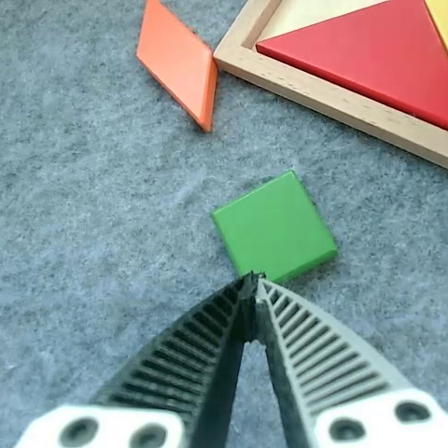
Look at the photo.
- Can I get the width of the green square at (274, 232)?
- ~3.5 centimeters
